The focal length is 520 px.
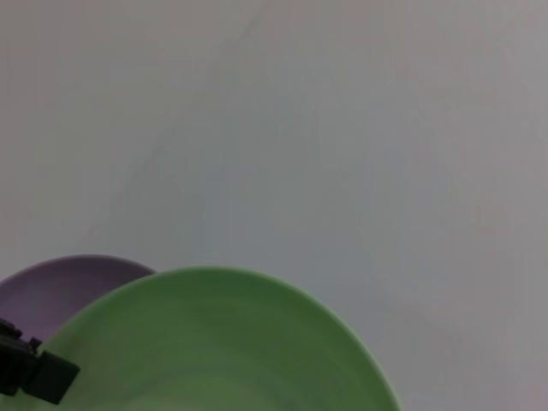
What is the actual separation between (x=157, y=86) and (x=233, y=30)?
5.10 inches

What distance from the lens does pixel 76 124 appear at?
0.68m

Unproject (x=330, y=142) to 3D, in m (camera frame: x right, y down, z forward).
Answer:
(0.064, -0.080, 0.644)

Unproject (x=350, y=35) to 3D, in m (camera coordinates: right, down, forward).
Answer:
(0.093, -0.226, 0.688)

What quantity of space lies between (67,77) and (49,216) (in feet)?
0.64

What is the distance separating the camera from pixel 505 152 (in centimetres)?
61.4

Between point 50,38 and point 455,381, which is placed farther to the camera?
point 50,38

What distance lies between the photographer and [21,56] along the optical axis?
71.3 centimetres

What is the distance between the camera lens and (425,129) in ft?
2.08

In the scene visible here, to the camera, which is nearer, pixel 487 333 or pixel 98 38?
pixel 487 333

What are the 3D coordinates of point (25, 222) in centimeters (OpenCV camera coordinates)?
(-31.1, 1.9, 63.9)

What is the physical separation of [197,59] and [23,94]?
0.769 feet

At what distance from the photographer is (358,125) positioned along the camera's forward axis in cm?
64.8

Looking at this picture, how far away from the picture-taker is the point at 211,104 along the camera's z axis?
67.8cm

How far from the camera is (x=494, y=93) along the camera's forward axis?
638 millimetres

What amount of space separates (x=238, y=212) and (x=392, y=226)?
0.18 m

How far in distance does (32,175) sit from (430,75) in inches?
20.28

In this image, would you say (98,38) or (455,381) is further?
(98,38)

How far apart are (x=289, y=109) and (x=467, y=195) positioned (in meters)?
0.24

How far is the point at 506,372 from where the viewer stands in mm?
540

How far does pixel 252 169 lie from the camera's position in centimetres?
64.3
